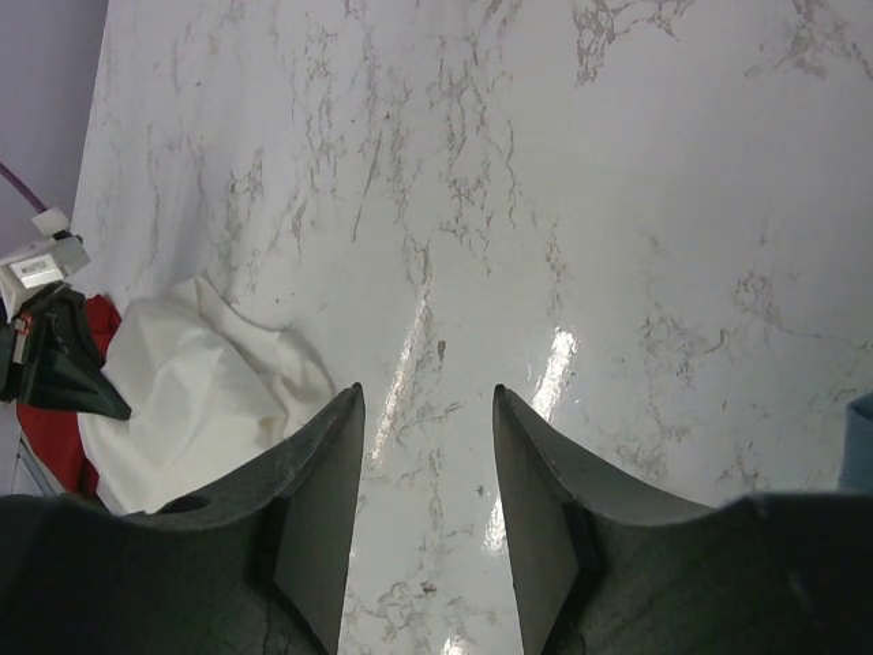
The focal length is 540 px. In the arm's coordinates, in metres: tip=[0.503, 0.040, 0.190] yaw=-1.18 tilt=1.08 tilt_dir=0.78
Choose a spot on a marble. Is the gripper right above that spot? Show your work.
Marble: pixel (592, 205)
Spot straight below the gripper: (614, 388)
Error right in the picture ~ -0.008 m
Error up in the picture ~ 0.104 m
Picture right, in the arm's axes = (cos(yaw), sin(yaw)) = (cos(-1.18), sin(-1.18)) = (0.381, -0.925)
Picture up, in the arm's axes = (-sin(yaw), cos(yaw)) = (0.925, 0.381)
Move = error right * picture right + error up * picture up = -0.008 * (0.381, -0.925) + 0.104 * (0.925, 0.381) = (0.093, 0.047) m
New position = tip + move = (0.503, 0.040) + (0.093, 0.047) = (0.596, 0.087) m
Length of the move = sqrt(0.093**2 + 0.047**2) = 0.104 m
Lined up (within 0.02 m)? 0.104 >= 0.02, so no
